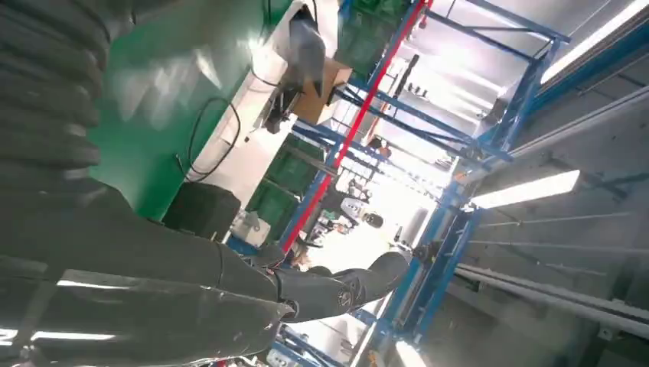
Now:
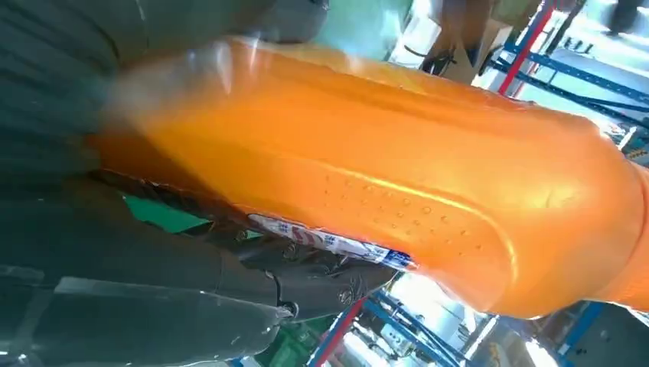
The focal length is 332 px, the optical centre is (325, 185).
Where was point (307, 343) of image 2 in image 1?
out of view
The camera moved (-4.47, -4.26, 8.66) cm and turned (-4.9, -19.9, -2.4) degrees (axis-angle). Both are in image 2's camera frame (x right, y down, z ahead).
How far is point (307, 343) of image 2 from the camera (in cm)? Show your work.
In image 1: out of view, so can't triangulate
Depth by eye ~ 249.2 cm
